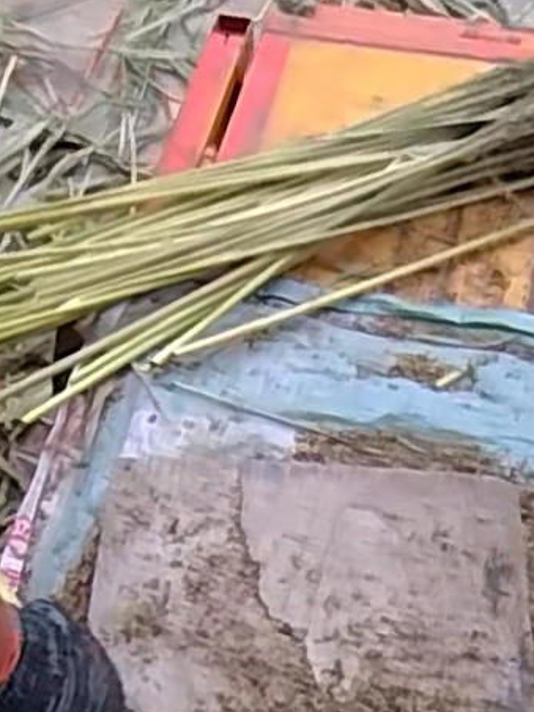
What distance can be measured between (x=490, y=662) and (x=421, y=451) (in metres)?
0.183

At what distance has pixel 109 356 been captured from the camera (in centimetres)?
86.2

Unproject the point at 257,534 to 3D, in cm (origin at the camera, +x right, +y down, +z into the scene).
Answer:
(-0.7, 12.9, 71.2)

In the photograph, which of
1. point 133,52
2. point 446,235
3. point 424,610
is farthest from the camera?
point 133,52

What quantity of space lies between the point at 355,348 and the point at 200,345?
132mm

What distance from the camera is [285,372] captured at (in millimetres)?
839

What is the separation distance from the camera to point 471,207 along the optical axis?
918mm

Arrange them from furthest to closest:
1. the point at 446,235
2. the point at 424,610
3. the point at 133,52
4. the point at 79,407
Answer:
1. the point at 133,52
2. the point at 446,235
3. the point at 79,407
4. the point at 424,610

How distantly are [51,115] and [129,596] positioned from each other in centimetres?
132.4

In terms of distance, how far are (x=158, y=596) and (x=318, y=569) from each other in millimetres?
114

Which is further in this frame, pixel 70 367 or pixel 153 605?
pixel 70 367

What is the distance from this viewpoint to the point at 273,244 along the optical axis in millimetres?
888

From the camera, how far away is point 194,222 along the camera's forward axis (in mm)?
930

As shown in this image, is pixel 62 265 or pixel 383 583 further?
pixel 62 265

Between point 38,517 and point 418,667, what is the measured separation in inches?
12.65

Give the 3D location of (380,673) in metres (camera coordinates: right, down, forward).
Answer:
(0.076, 0.211, 0.655)

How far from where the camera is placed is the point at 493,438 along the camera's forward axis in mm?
791

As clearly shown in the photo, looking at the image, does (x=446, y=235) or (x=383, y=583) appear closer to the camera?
(x=383, y=583)

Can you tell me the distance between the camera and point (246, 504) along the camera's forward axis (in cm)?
72.5

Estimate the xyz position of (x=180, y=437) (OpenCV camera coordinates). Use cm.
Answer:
(-7.0, 6.6, 80.8)

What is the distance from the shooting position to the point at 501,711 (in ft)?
2.098

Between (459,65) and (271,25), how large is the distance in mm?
208

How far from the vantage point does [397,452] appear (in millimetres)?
785
